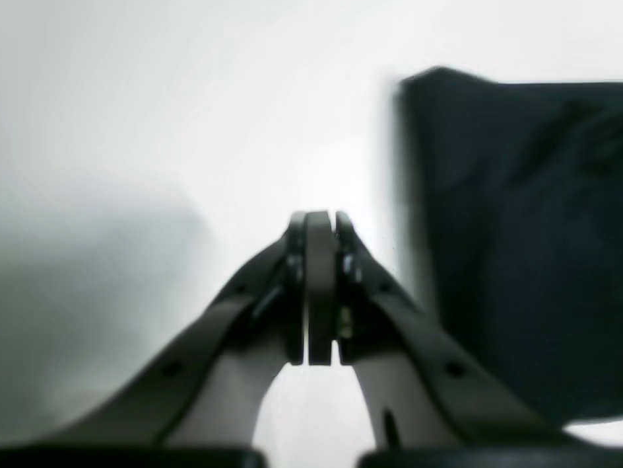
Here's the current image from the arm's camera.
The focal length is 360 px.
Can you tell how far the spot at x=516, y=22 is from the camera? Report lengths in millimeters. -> Approximately 207 millimeters
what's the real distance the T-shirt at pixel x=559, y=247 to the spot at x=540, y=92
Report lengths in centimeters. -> Approximately 8.8 centimeters
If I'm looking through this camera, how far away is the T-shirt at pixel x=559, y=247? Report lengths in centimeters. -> Approximately 19.3 centimeters
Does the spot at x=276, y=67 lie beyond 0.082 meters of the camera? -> Yes
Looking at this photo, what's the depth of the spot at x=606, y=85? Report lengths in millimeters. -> Approximately 203 millimeters
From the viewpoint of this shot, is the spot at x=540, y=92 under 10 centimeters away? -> No
